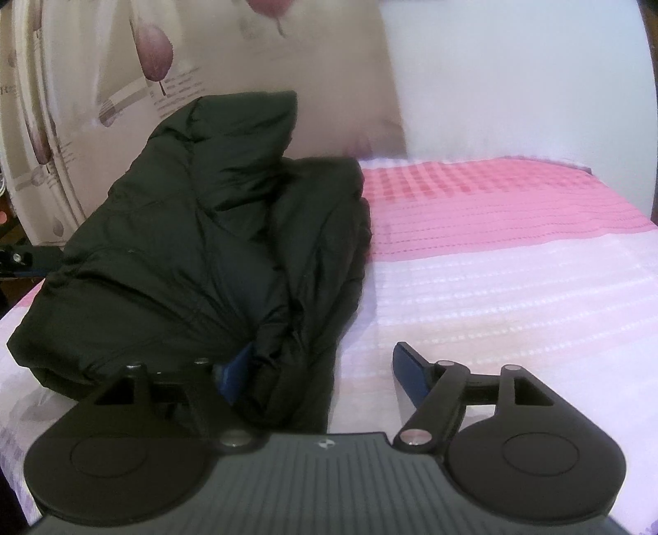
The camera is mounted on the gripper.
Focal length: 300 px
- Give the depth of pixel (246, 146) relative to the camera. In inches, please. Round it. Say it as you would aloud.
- eight inches
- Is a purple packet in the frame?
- no
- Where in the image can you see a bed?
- (514, 268)
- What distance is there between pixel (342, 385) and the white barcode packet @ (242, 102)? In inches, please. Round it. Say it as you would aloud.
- no white barcode packet in view
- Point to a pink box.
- not in frame
